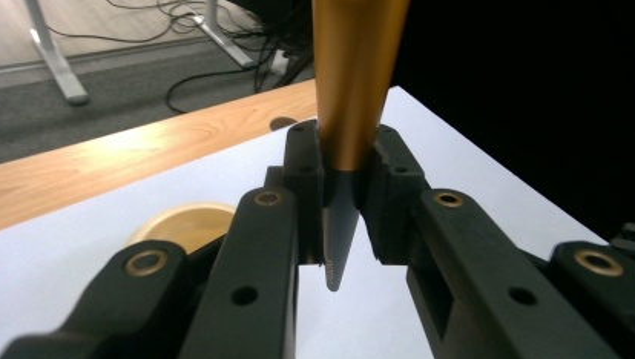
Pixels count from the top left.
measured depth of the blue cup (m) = can't see any blue cup
the stick range from camera (m) = 0.073
farther from camera (the spot at pixel (112,184) vs the spot at pixel (186,42)) = spot at pixel (186,42)
the cup camera range (m) = 0.231
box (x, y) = not in view
